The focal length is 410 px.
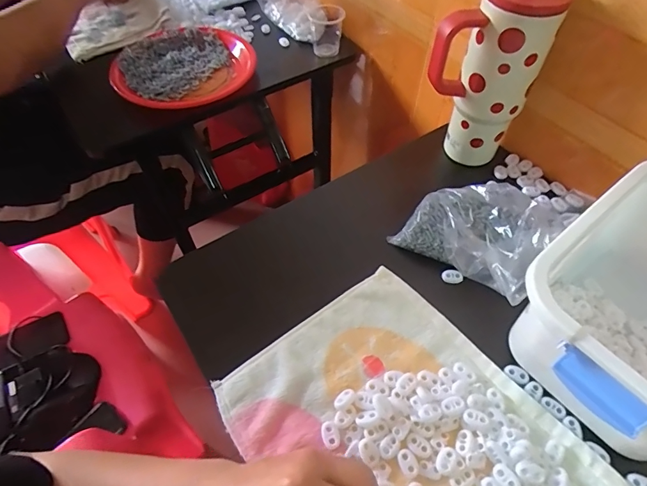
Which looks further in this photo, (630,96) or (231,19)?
(231,19)

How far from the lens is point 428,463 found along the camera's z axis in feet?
1.15

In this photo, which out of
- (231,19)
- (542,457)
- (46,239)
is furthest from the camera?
(46,239)

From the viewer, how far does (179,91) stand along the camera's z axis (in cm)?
67.8

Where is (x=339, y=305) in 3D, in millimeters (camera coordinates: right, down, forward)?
(17, 67, 438)

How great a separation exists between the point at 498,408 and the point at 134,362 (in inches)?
29.88

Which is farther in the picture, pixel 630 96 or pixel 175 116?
pixel 175 116

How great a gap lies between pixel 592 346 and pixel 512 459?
0.401 feet

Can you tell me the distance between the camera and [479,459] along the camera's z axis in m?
0.35

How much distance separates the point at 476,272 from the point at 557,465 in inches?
7.24

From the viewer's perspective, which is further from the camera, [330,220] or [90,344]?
[90,344]

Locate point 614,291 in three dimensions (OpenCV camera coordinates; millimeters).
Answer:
(328, 54, 463)

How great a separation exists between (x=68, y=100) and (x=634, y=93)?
2.805 ft

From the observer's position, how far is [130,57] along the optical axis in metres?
0.70

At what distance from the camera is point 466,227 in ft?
1.50

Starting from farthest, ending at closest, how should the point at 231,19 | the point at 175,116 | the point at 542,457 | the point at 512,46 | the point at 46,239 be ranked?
the point at 46,239, the point at 231,19, the point at 175,116, the point at 512,46, the point at 542,457

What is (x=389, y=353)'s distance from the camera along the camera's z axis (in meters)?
0.41

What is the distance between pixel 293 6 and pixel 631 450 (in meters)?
0.87

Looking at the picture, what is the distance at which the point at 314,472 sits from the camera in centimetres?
27.5

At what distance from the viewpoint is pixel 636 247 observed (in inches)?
17.50

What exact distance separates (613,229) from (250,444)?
43.9 cm

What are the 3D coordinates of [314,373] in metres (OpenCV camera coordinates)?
(-0.008, 0.125, 0.394)

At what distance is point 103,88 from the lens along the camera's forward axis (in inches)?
28.95
